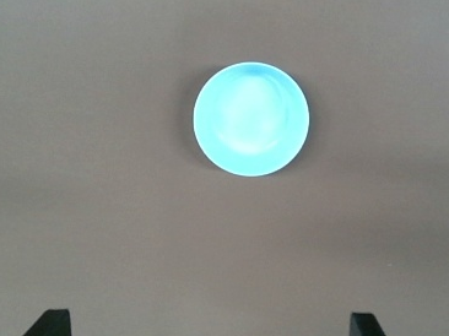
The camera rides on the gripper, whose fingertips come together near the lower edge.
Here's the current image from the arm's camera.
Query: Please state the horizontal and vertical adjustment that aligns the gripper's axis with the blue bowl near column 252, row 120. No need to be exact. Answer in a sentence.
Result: Go 0.02 metres right and 0.05 metres up.
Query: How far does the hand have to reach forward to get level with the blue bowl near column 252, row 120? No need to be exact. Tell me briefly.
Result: About 0.37 metres.
